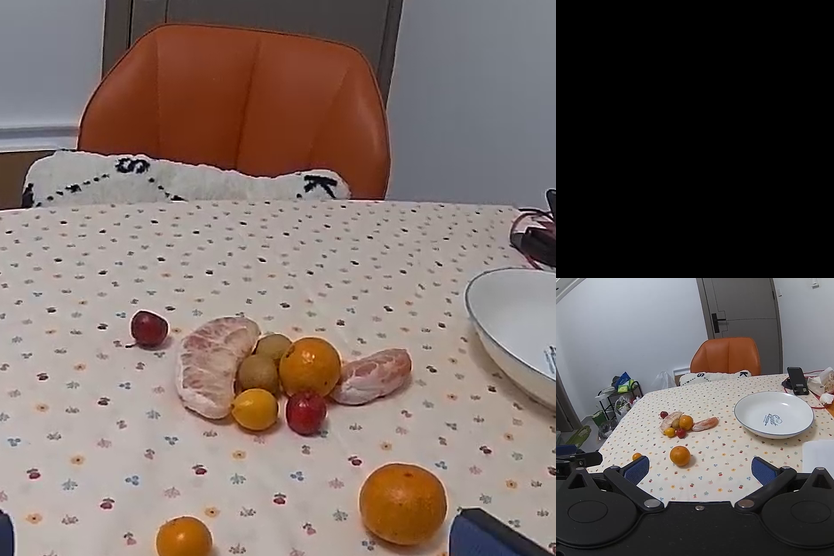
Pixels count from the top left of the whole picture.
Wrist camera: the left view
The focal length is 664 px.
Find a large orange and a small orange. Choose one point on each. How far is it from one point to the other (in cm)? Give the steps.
Large orange: pixel (402, 502), depth ≈ 30.0 cm
Small orange: pixel (184, 544), depth ≈ 28.3 cm
Gap in the image plane ≈ 10.2 cm
Depth gap = 30.0 - 28.3 = 1.7 cm
Straight-line distance = sqrt(gap in the image plane^2 + depth gap^2) = sqrt(10.2^2 + 1.7^2) = 10.3 cm
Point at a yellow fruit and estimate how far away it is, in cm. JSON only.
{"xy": [256, 410], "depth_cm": 37.4}
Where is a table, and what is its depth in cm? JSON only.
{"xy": [29, 296], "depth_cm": 48.7}
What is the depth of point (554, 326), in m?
0.52
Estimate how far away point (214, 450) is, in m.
0.36
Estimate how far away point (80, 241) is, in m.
0.58
